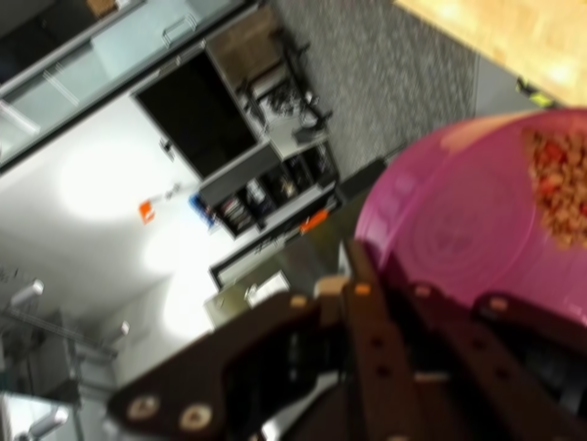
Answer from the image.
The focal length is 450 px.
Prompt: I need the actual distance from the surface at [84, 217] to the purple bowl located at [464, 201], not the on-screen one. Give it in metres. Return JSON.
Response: {"result_m": 5.47}

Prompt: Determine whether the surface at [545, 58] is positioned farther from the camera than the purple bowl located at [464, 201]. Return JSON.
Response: {"result": true}

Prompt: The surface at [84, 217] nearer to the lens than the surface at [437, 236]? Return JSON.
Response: {"result": false}

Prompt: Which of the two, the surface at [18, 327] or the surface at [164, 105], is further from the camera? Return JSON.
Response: {"result": "surface at [18, 327]"}

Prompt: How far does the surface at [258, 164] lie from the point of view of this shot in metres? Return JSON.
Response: {"result_m": 4.80}

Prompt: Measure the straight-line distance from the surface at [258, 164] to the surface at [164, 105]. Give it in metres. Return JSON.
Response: {"result_m": 1.12}

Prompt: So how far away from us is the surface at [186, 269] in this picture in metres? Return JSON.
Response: {"result_m": 6.46}

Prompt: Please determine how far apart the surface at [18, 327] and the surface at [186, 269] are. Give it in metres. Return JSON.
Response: {"result_m": 2.18}

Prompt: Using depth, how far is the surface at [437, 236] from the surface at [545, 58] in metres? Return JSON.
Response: {"result_m": 0.25}

